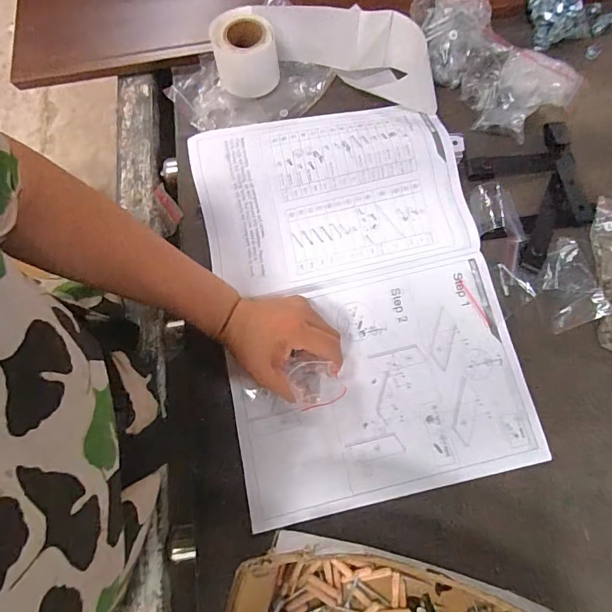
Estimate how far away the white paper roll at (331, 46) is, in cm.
46.1
